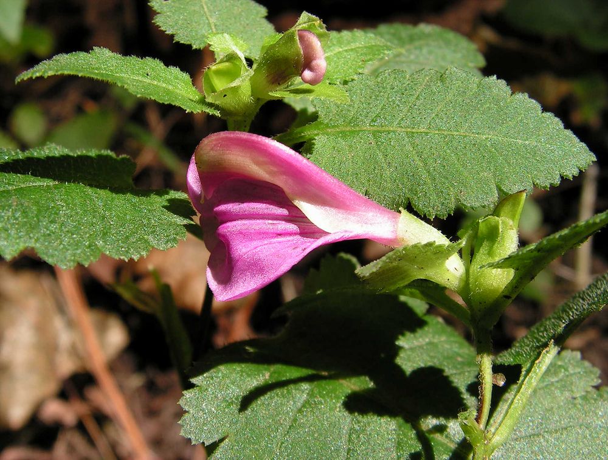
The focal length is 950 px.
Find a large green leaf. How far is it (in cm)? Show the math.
Pixel: (440, 141)
Opposite edges: (279, 137), (591, 154)
Size in the image = sqrt((591 - 279)^2 + (154 - 137)^2) = 312 px
Physical size ≈ 2.9 cm
Distance = focal length * physical size / size in the image = 950 * 2.9 / 312 = 8.8 cm
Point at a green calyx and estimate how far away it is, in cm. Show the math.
Pixel: (490, 251)
Opposite edges: (473, 316), (509, 195)
Size in the image = sqrt((509 - 473)^2 + (316 - 195)^2) = 126 px
Physical size ≈ 1.1 cm
Distance = focal length * physical size / size in the image = 950 * 1.1 / 126 = 8.3 cm
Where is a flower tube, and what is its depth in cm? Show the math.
Pixel: (279, 211)
Opposite edges: (190, 197), (447, 240)
Size in the image = sqrt((447 - 190)^2 + (240 - 197)^2) = 261 px
Physical size ≈ 2.3 cm
Distance = focal length * physical size / size in the image = 950 * 2.3 / 261 = 8.4 cm
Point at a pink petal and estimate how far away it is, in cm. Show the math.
Pixel: (294, 184)
Opposite edges: (199, 144), (402, 242)
Size in the image = sqrt((402 - 199)^2 + (242 - 144)^2) = 225 px
Physical size ≈ 2.0 cm
Distance = focal length * physical size / size in the image = 950 * 2.0 / 225 = 8.4 cm
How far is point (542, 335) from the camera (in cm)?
9.1
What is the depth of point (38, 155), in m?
0.090
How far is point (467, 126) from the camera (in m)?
0.088
